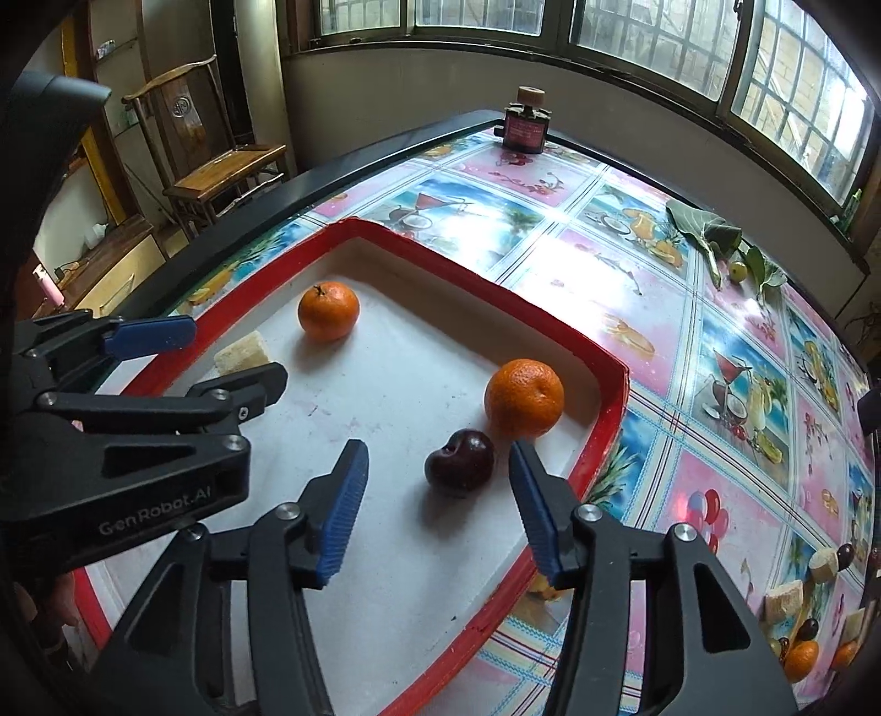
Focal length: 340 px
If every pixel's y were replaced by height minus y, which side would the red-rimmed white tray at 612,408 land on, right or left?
right

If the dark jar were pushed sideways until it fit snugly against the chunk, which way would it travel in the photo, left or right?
left

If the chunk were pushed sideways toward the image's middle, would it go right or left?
right

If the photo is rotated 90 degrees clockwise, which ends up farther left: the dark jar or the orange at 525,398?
the orange

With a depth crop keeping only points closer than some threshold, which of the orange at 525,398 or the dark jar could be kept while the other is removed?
the orange

